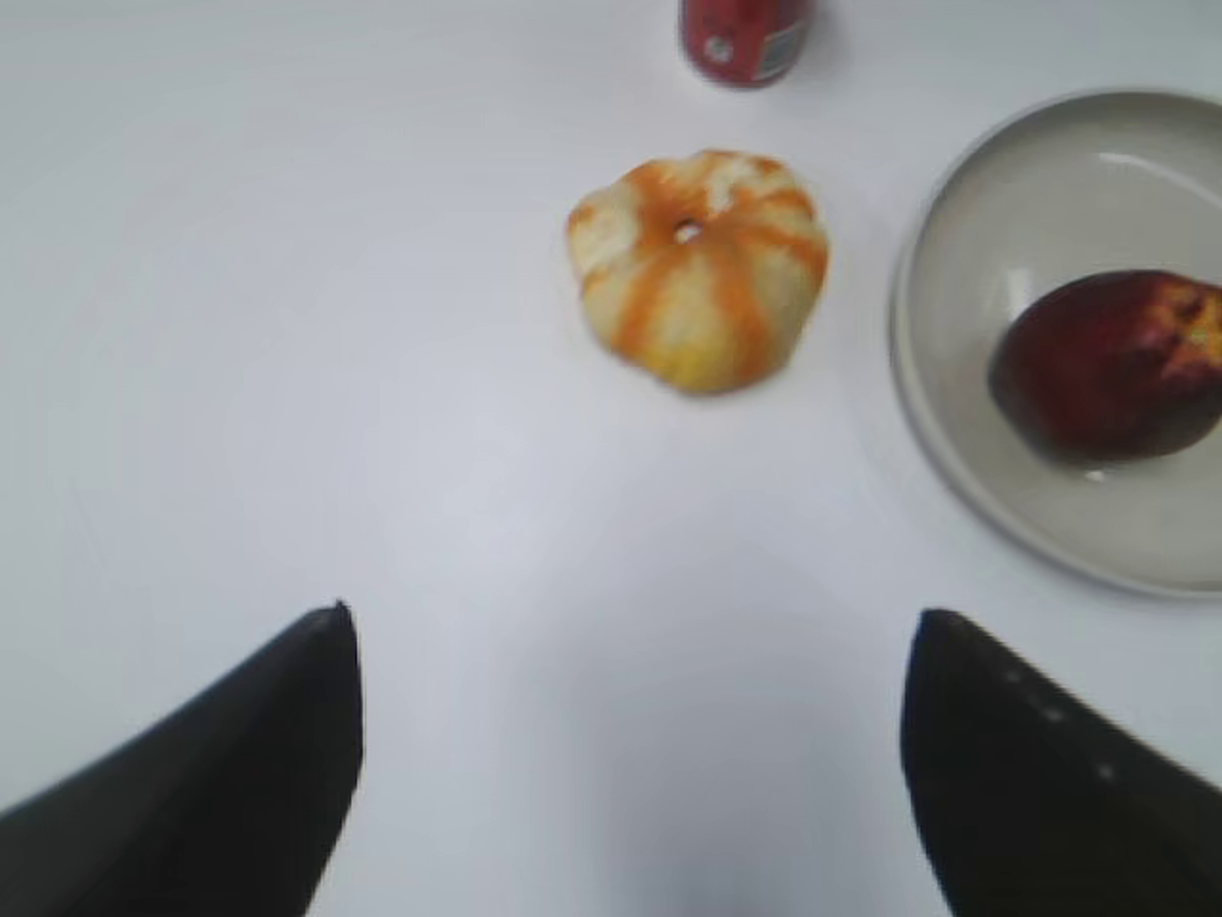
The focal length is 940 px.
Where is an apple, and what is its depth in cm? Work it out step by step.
Location: (1104, 373)
Opposite edges: (1105, 274), (1105, 461)
Span in the image = 461 - 274 = 187 px
Actual span ≈ 6.7 cm
Depth = focal length * actual span / span in the image = 940 * 6.7 / 187 = 33.7 cm
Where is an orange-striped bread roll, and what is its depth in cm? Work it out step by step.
Location: (697, 256)
Opposite edges: (585, 305), (824, 238)
Span in the image = sqrt((824 - 585)^2 + (305 - 238)^2) = 248 px
Actual span ≈ 9.5 cm
Depth = focal length * actual span / span in the image = 940 * 9.5 / 248 = 36.0 cm
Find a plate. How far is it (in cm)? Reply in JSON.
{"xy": [1096, 182], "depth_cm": 40.0}
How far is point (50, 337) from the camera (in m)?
0.383
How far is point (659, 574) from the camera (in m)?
0.366
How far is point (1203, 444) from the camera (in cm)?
37.5
